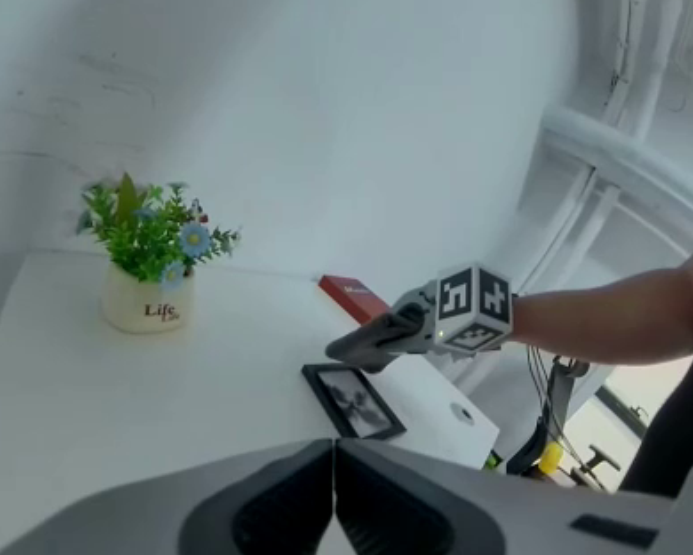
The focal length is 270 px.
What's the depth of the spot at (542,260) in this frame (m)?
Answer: 1.424 m
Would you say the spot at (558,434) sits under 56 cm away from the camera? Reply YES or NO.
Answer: NO
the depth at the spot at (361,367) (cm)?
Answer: 44.1 cm
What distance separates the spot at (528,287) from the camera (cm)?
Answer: 147.0 cm
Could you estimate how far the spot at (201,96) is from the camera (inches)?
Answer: 14.1 in
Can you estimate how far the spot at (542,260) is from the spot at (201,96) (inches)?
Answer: 69.1 in
